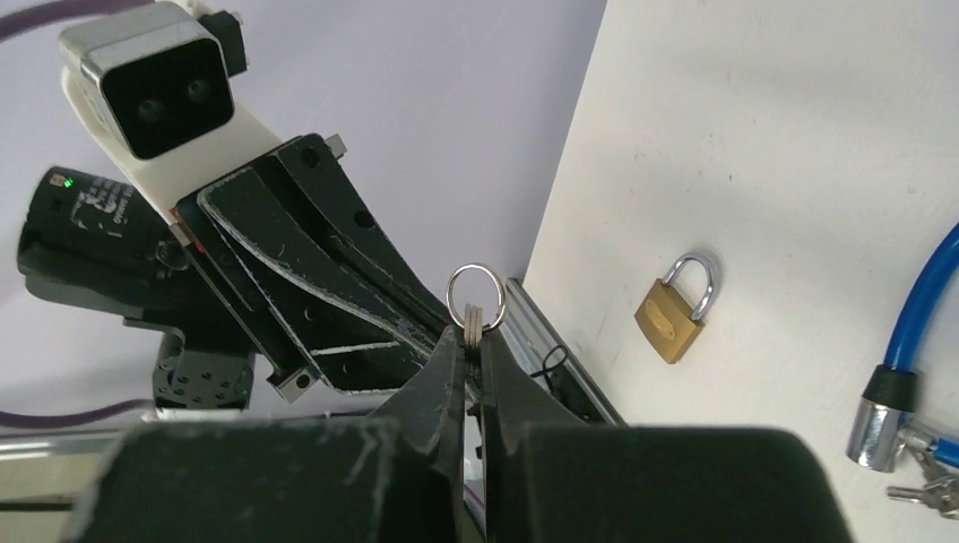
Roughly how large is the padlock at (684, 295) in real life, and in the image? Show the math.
Actual size: about 10.0 cm
Endpoints: (652, 345), (709, 259)
Size in pixels = sqrt((709 - 652)^2 + (345 - 259)^2) = 103 px
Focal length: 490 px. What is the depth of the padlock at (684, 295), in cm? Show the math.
Depth = focal length * actual size / size in pixels = 490 * 10.0 / 103 = 47.6 cm
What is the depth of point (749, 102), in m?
0.403
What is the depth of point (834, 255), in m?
0.334
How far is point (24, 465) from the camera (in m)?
0.677
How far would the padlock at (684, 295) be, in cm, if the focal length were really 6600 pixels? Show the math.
Depth = focal length * actual size / size in pixels = 6600 * 10.0 / 103 = 640.8 cm
